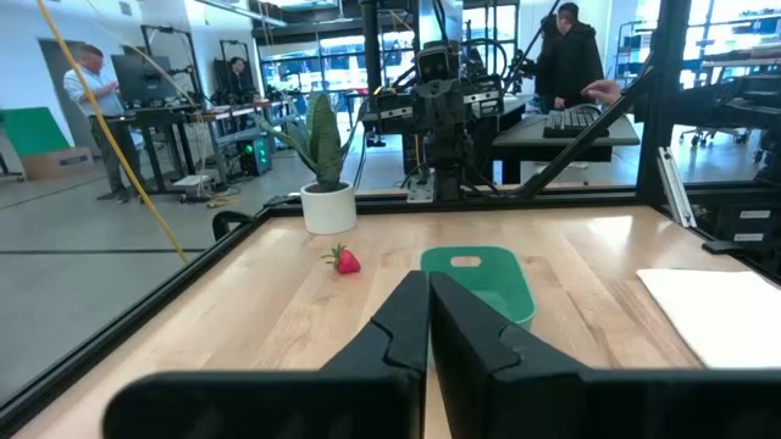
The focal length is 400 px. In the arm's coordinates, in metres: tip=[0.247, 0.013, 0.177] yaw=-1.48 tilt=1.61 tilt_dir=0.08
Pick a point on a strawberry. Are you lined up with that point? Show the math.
Strawberry: at (345, 262)
Spot straight below the gripper: below the picture
Error right in the picture ≈ -0.087 m
Error up in the picture ≈ 0.400 m
Picture right, in the arm's axes = (cos(yaw), sin(yaw)) = (cos(-1.48), sin(-1.48)) = (0.091, -0.996)
Picture up, in the arm's axes = (-sin(yaw), cos(yaw)) = (0.996, 0.091)
Move = error right × picture right + error up × picture up = -0.087 × (0.091, -0.996) + 0.400 × (0.996, 0.091) = (0.390, 0.123) m
Goal = tip + move = (0.247, 0.013) + (0.390, 0.123) = (0.637, 0.136) m
Length of the move = √(0.390² + 0.123²) = 0.409 m
Lined up (within 0.02 m)? 0.409 ≥ 0.02, so no
